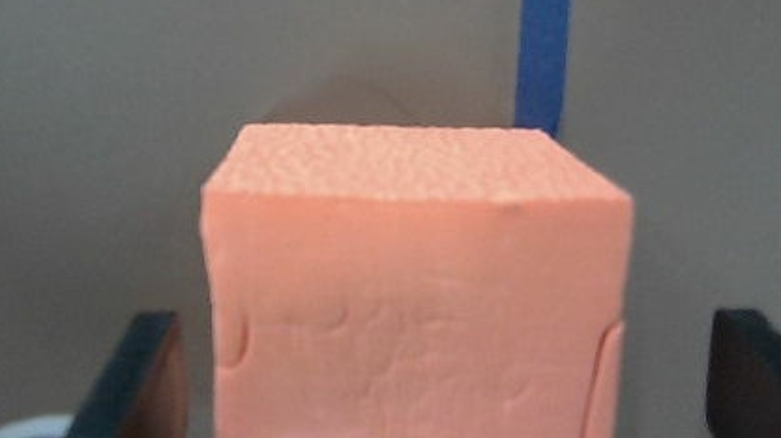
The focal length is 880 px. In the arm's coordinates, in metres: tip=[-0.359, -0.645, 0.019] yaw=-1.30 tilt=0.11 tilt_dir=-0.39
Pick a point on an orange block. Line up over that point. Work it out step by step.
Orange block: at (416, 281)
Spot straight below the gripper: (443, 336)
Offset right in the image: about -0.008 m
Offset up in the image: about 0.023 m
Image right, in the arm's axes = (cos(yaw), sin(yaw)) = (cos(-1.30), sin(-1.30)) = (0.267, -0.964)
Image up, in the arm's axes = (-sin(yaw), cos(yaw)) = (0.964, 0.267)
Move = offset right * image right + offset up * image up = -0.008 * (0.267, -0.964) + 0.023 * (0.964, 0.267) = (0.020, 0.014) m
Target = tip + move = (-0.359, -0.645) + (0.020, 0.014) = (-0.339, -0.631) m
Length of the move = sqrt(0.020^2 + 0.014^2) = 0.024 m
Lined up before moving (within 0.02 m)? 0.024 >= 0.02, so no
